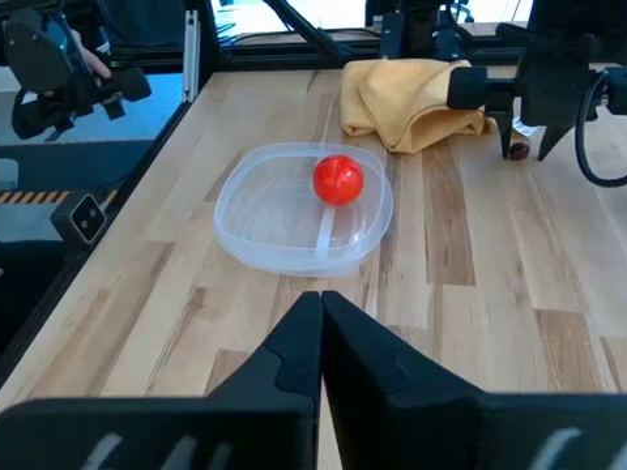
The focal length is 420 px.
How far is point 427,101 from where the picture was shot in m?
0.56

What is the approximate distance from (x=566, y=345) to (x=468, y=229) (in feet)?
0.48

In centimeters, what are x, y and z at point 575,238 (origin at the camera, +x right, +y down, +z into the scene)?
(26.0, 0.3, 44.1)

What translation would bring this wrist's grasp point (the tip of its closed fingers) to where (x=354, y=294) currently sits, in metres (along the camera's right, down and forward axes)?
(0.036, 0.037, 0.296)

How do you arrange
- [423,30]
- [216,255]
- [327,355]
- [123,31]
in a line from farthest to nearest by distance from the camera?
[123,31] → [423,30] → [216,255] → [327,355]

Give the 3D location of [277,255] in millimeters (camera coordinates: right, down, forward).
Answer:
(-36, 20, 419)

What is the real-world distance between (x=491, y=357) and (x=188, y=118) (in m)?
0.55

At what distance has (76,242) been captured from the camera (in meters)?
0.45

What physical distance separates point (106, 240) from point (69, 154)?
1.89 metres

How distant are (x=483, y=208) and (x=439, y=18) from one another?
0.41 metres

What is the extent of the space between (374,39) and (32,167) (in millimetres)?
1907

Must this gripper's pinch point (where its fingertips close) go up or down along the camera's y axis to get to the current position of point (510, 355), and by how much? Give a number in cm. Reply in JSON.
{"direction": "down", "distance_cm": 7.9}

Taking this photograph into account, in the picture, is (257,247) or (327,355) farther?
(257,247)

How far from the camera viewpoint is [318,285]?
1.364 feet

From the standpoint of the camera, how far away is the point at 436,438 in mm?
45

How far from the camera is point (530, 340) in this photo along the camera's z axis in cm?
36.4

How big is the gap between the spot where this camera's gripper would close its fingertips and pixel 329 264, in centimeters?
30.8

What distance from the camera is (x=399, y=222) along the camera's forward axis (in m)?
0.47

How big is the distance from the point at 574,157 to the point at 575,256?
0.558 ft

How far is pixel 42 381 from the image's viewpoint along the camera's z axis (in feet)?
1.16

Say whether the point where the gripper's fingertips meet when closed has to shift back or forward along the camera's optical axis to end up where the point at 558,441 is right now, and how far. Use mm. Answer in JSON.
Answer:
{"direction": "back", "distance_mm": 72}

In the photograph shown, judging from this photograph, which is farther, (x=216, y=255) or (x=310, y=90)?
(x=310, y=90)

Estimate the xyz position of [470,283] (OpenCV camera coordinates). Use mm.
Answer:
(146, 46, 408)

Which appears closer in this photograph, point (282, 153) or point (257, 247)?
point (257, 247)

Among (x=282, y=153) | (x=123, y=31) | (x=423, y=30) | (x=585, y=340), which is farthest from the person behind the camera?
(x=123, y=31)

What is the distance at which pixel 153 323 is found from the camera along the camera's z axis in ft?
1.29

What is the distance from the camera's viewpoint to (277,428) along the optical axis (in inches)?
1.38
